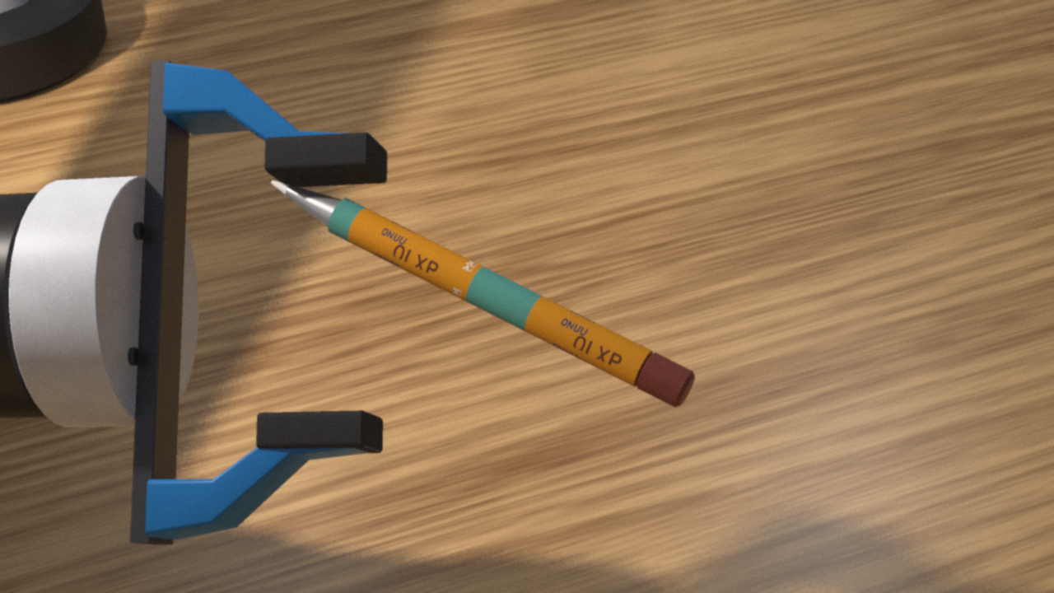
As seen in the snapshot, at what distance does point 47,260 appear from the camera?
0.417 metres

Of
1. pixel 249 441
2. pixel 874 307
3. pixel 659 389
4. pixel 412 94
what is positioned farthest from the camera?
pixel 412 94

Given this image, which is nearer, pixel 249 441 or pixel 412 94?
pixel 249 441

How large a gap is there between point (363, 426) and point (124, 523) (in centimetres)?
16.9

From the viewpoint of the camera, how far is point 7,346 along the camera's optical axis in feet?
1.386

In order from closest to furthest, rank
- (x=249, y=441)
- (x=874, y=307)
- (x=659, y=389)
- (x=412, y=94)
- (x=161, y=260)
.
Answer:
(x=659, y=389)
(x=161, y=260)
(x=249, y=441)
(x=874, y=307)
(x=412, y=94)

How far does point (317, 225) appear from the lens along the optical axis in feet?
2.277

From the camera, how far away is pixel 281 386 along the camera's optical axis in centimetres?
60.9

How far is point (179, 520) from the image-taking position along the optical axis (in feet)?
1.386

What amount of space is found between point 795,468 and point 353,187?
9.81 inches

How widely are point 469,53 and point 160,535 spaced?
1.425ft

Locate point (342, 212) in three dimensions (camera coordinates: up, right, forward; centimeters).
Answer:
(2.2, -4.9, 43.5)

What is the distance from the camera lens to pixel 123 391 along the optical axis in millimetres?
427

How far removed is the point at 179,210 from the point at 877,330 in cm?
29.5

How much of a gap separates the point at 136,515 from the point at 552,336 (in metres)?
0.119

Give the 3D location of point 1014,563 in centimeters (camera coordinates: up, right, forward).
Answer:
(-8.7, 15.9, 53.3)

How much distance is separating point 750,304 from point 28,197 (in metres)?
0.305

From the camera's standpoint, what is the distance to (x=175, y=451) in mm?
444

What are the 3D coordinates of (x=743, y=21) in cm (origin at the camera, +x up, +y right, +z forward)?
(14.1, 11.1, 83.7)

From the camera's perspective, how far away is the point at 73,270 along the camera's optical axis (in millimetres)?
415

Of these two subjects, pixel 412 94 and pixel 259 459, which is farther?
pixel 412 94

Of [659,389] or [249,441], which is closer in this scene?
[659,389]

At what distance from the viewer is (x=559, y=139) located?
29.42 inches
